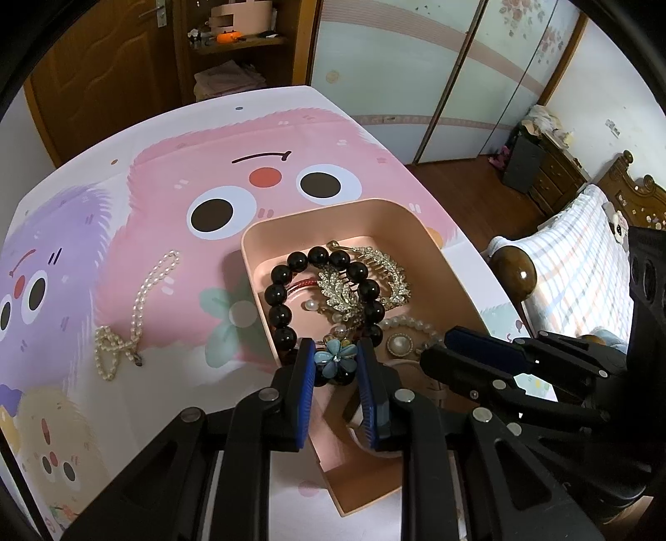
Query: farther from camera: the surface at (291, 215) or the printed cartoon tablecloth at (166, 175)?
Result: The printed cartoon tablecloth at (166, 175).
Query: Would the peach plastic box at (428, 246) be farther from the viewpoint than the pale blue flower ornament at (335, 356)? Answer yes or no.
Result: Yes.
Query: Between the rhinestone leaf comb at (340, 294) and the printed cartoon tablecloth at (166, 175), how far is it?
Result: 24.5 centimeters.
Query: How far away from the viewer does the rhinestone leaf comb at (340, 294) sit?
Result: 17.7 centimeters.
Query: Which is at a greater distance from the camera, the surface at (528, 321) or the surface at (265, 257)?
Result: The surface at (528, 321).
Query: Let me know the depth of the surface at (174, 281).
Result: 18.0 centimeters.
